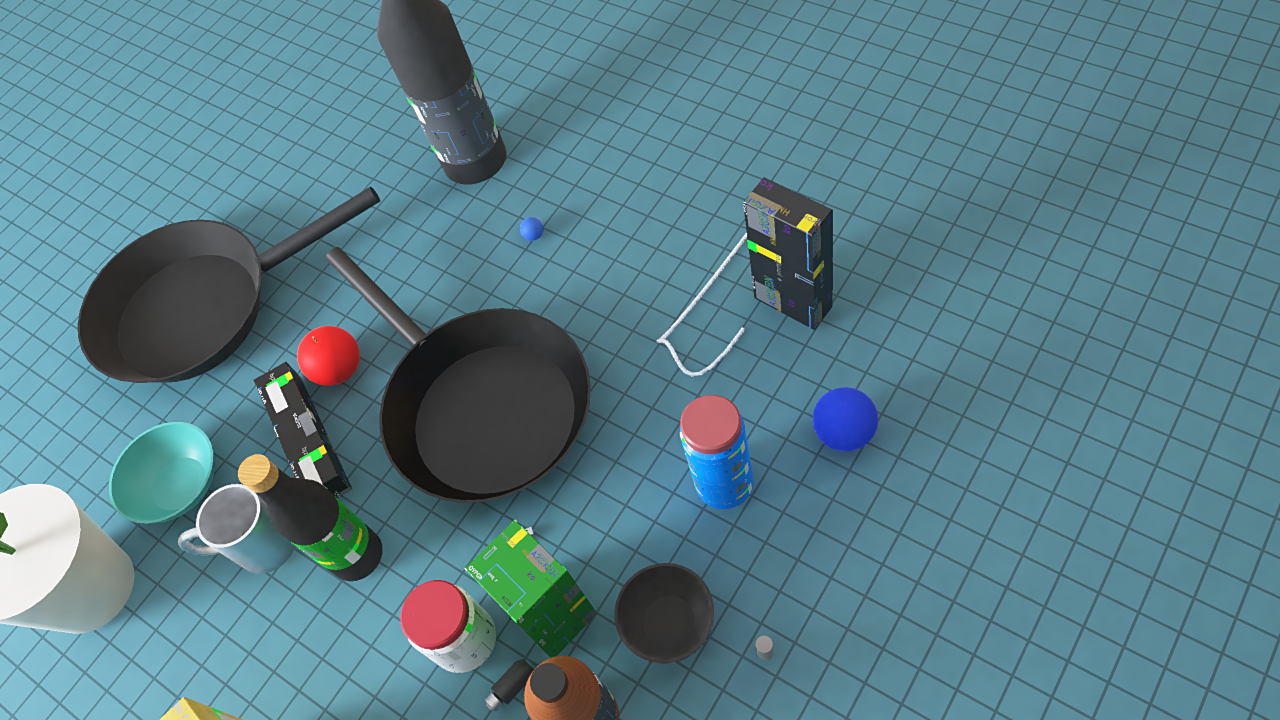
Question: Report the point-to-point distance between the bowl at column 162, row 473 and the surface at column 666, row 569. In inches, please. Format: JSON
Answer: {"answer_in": 24.2}

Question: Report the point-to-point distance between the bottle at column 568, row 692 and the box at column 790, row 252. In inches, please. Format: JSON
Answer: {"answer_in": 19.1}

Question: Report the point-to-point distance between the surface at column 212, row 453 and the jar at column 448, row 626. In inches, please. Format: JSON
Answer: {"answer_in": 15.5}

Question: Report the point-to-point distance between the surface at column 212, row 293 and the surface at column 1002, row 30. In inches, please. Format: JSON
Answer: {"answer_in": 42.3}

